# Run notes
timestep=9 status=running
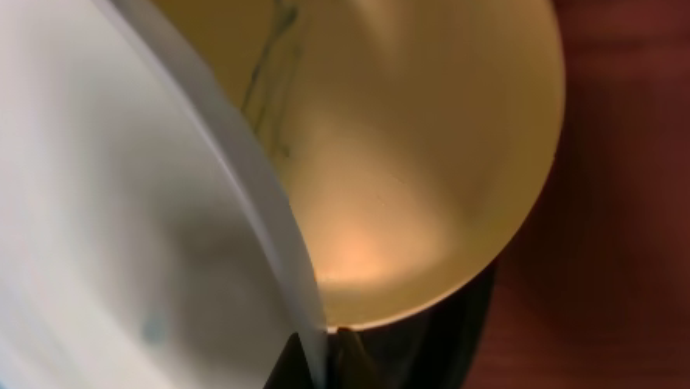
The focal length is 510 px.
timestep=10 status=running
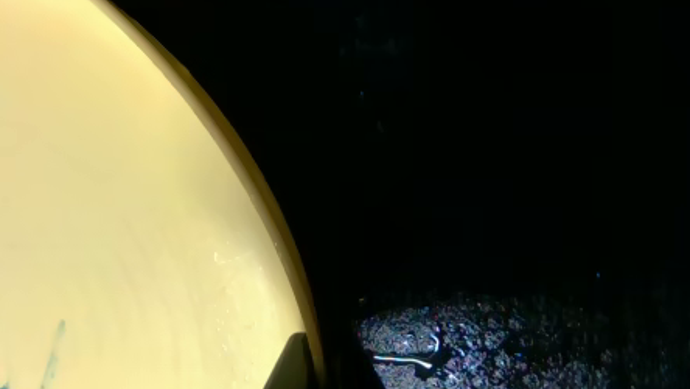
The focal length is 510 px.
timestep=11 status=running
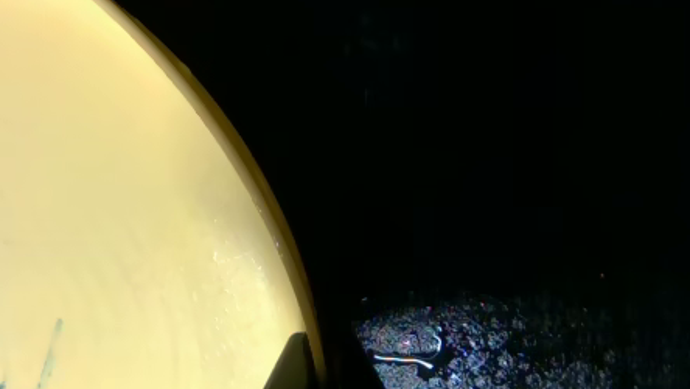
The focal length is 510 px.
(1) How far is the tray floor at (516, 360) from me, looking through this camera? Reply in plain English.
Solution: The depth of the tray floor at (516, 360) is 0.102 metres.
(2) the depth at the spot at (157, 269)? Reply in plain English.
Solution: In camera coordinates, the spot at (157, 269) has a depth of 0.103 metres.
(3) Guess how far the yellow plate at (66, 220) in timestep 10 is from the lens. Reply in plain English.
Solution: From the lens, the yellow plate at (66, 220) in timestep 10 is about 0.105 metres away.
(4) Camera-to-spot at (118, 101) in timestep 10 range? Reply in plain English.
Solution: The estimated depth of the spot at (118, 101) in timestep 10 from the camera is 0.093 metres.
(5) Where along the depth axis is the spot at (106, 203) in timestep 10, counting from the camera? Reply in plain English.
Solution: The distance from the camera to the spot at (106, 203) in timestep 10 is 0.101 metres.
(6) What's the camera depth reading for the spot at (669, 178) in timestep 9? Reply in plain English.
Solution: The picture puts the spot at (669, 178) in timestep 9 at a depth of 0.268 metres.
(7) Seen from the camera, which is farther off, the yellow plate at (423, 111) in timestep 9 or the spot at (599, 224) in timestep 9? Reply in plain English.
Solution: Given the yellow plate at (423, 111) in timestep 9 and the spot at (599, 224) in timestep 9, the farther one from the lens is the spot at (599, 224) in timestep 9.
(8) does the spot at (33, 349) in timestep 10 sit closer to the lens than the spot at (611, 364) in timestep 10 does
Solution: Nope.
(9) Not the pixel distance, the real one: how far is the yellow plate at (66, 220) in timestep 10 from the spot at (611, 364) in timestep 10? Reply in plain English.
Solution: The yellow plate at (66, 220) in timestep 10 and the spot at (611, 364) in timestep 10 sit about 0.113 metres from each other.
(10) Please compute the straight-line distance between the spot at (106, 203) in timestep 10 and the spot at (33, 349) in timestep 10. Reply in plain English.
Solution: The segment joining the spot at (106, 203) in timestep 10 and the spot at (33, 349) in timestep 10 has a length of 0.050 metres.
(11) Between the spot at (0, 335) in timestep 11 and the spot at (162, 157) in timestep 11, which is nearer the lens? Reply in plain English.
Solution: Between the spot at (162, 157) in timestep 11 and the spot at (0, 335) in timestep 11, the lens is nearest to the spot at (162, 157) in timestep 11.
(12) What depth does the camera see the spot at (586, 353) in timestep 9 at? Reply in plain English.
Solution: The estimated depth of the spot at (586, 353) in timestep 9 from the camera is 0.255 metres.
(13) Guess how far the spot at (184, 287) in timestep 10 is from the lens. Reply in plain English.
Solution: The picture puts the spot at (184, 287) in timestep 10 at a depth of 0.102 metres.
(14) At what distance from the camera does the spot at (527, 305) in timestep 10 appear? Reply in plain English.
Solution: The spot at (527, 305) in timestep 10 lies at roughly 0.098 metres from the camera.
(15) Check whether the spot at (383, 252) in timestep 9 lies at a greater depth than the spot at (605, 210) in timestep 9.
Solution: Nope.
